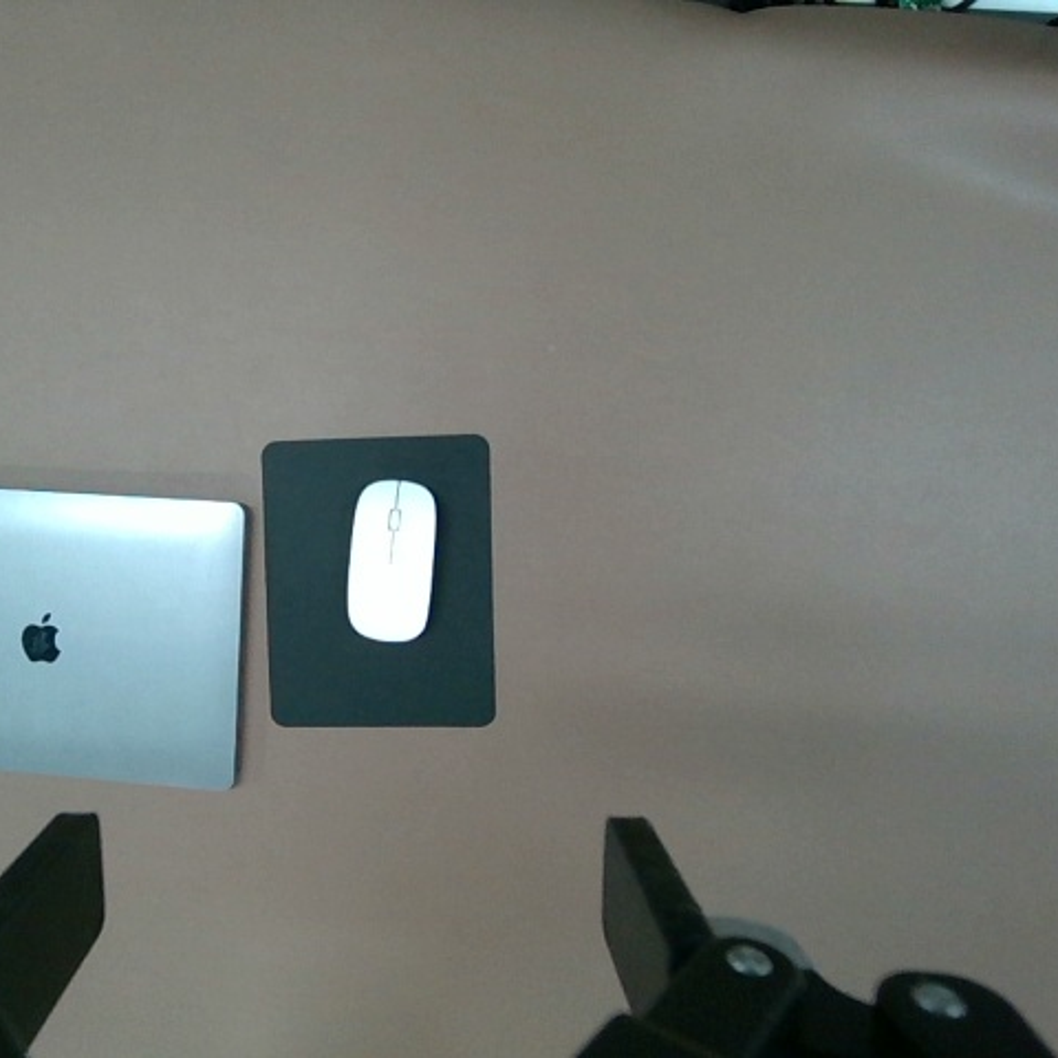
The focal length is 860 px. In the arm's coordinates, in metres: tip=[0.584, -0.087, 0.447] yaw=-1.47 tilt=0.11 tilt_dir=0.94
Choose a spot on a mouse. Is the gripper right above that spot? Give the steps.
Mouse: pixel (391, 560)
Where the gripper would land: (447, 617)
Gap right in the image ≈ -0.038 m
Gap up in the image ≈ 0.042 m
Image right, in the arm's axes = (cos(yaw), sin(yaw)) = (cos(-1.47), sin(-1.47)) = (0.101, -0.995)
Image up, in the arm's axes = (-sin(yaw), cos(yaw)) = (0.995, 0.101)
Move = gap right × image right + gap up × image up = -0.038 × (0.101, -0.995) + 0.042 × (0.995, 0.101) = (0.038, 0.042) m
New position = tip + move = (0.584, -0.087) + (0.038, 0.042) = (0.622, -0.045) m
Distance to move = √(0.038² + 0.042²) = 0.057 m
Lined up (within 0.02 m)? 0.057 ≥ 0.02, so no
